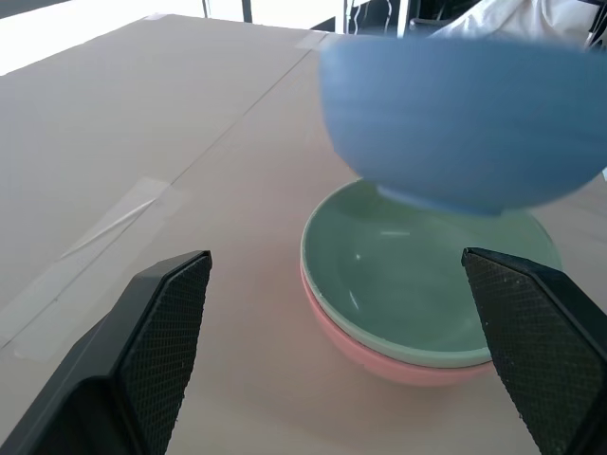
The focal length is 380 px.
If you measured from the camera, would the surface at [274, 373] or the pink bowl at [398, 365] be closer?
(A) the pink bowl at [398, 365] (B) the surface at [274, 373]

A

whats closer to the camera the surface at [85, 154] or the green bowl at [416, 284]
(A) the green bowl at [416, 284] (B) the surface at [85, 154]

A

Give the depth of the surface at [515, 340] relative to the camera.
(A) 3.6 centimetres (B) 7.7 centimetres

B

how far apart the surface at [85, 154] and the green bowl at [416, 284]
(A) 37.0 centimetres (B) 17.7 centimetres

A

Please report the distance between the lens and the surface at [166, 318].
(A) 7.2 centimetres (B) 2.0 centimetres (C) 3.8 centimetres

A

